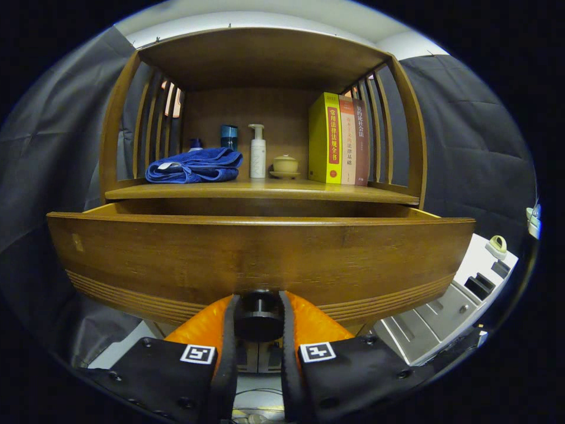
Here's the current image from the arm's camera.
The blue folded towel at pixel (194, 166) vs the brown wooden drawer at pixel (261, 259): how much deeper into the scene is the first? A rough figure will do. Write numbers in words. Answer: twenty-two centimetres
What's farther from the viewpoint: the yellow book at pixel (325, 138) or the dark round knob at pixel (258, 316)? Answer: the yellow book
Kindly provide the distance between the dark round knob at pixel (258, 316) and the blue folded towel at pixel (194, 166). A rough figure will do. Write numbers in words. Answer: thirty-five centimetres
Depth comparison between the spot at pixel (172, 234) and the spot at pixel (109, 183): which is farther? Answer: the spot at pixel (109, 183)
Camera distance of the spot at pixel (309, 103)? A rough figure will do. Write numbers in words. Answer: sixty-six centimetres
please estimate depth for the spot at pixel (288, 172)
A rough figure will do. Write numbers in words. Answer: fifty-nine centimetres
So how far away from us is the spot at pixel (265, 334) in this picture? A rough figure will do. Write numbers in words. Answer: eleven centimetres
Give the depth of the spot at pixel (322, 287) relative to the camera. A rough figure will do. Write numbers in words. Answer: fifteen centimetres
